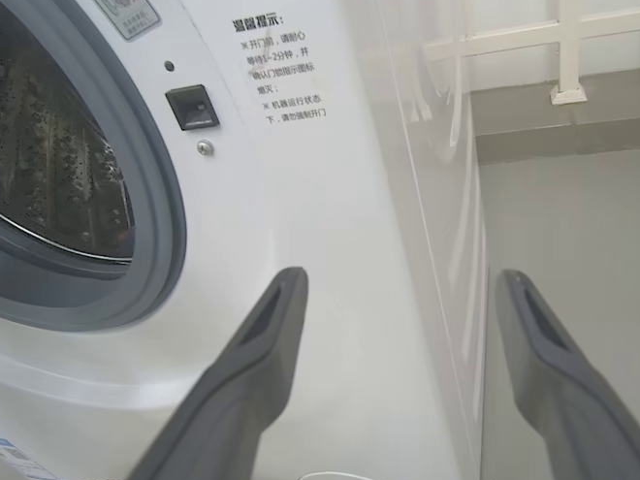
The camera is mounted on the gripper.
Point (351, 64) is how far from the camera?

From the viewpoint of this photo, point (351, 64) is 185 millimeters away.

With point (202, 448) as zero, what's the depth of point (410, 280)?

The distance from the camera to point (410, 280) exceeds that to point (202, 448) by 183 millimeters.

What's the distance from my viewpoint to point (111, 304)?

Point (111, 304) appears at a camera distance of 374 millimeters.

between point (370, 294) and point (592, 383) which is further from camera

Of point (370, 294) and point (592, 383), the camera is farther from point (370, 294).

Distance of point (442, 177) from the lens?

Point (442, 177) sits 335 millimeters from the camera.

Measure how far point (202, 448) and point (442, 177) are from each other.

The distance of point (202, 448) from point (442, 177) is about 297 millimeters.

